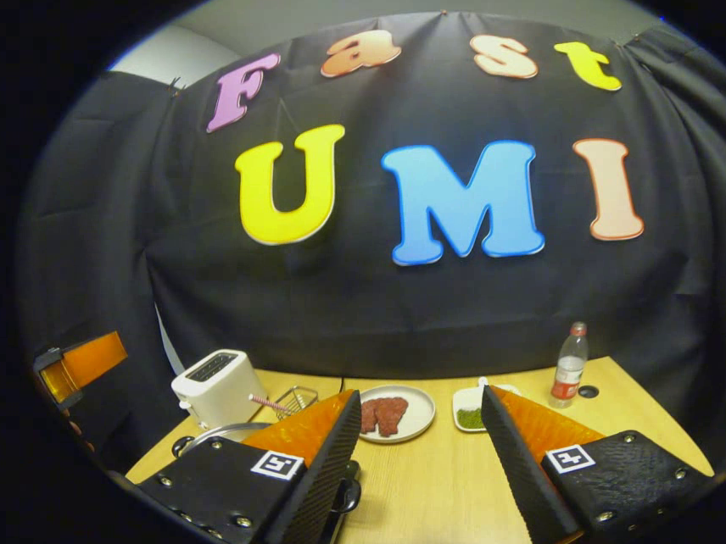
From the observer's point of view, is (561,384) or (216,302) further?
(216,302)

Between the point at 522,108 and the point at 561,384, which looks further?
the point at 522,108

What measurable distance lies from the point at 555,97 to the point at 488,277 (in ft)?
1.922

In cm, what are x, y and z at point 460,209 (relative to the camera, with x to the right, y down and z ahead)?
(20.4, -15.3, 53.5)

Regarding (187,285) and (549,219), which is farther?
(187,285)

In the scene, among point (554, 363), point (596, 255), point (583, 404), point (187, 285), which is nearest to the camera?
point (583, 404)

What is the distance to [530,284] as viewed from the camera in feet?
1.694

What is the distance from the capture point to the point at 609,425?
0.879 feet

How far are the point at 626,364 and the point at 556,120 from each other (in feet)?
2.615

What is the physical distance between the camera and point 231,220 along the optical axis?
681mm

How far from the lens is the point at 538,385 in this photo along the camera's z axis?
19.31 inches

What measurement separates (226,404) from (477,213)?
0.712 metres

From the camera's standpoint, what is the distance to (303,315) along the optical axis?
2.226ft

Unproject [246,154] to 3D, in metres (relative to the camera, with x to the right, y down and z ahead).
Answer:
(-0.341, -0.366, 0.644)

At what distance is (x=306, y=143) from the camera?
603 mm

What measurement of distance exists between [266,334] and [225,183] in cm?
50.0

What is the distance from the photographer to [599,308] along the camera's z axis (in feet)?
1.533

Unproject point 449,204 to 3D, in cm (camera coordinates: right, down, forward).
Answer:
(18.0, -16.5, 54.0)

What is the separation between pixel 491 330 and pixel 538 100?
26.80 inches

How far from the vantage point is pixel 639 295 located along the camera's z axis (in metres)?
0.418

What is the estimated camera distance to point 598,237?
0.445 m

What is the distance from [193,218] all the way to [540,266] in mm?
949

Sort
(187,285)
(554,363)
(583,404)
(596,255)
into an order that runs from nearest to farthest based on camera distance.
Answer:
(583,404)
(596,255)
(554,363)
(187,285)
